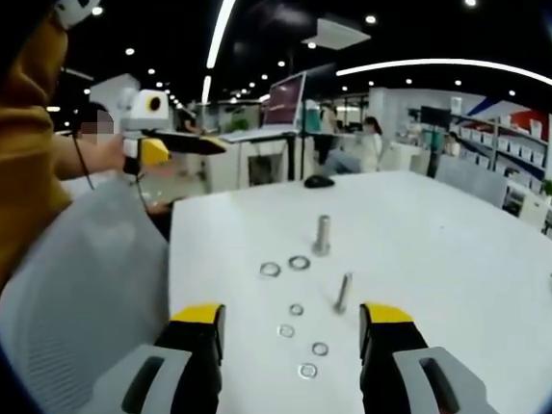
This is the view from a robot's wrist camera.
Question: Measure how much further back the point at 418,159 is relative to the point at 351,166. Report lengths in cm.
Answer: 54.7

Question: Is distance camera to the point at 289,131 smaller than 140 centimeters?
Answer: Yes

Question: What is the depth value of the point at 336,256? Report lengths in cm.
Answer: 32.5

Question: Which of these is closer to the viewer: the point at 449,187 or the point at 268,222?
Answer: point at 268,222

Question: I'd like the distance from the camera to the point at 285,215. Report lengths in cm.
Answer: 47.6

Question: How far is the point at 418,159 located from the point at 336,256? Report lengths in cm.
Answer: 351.6

